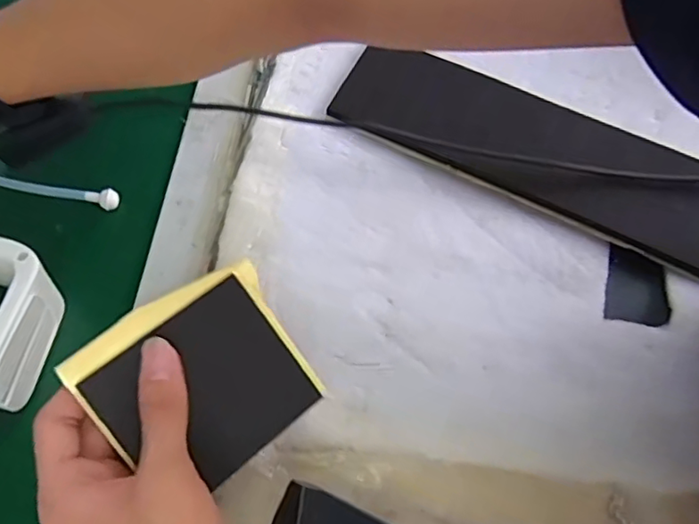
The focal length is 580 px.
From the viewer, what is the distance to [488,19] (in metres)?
0.25

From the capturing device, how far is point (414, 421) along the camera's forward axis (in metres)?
0.36

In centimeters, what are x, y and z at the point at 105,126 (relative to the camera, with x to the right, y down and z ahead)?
(-16.8, -9.4, 39.0)

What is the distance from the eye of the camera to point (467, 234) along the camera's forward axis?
16.31 inches

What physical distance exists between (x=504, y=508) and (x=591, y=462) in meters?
0.06

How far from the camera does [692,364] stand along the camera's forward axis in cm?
38.0

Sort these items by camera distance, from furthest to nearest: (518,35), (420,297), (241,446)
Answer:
1. (420,297)
2. (241,446)
3. (518,35)

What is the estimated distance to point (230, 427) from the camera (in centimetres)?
30.7

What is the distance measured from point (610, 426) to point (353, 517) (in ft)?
0.59

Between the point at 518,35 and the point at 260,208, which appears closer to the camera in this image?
the point at 518,35

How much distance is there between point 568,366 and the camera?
0.38m

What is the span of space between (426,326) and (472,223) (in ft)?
0.28

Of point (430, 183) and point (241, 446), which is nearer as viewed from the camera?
point (241, 446)

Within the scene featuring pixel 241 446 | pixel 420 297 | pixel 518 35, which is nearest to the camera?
pixel 518 35

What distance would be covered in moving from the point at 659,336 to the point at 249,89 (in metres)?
0.34

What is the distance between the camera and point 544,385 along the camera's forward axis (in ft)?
1.24

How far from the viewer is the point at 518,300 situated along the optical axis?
39.9cm

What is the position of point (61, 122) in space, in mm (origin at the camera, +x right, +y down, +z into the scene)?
(-194, -94, 379)

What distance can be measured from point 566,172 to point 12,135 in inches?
15.12

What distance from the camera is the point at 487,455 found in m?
0.36

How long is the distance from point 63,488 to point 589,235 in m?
0.36

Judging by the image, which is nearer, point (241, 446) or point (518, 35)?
point (518, 35)

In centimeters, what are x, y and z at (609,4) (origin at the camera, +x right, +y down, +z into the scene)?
(9.7, -9.6, 22.3)
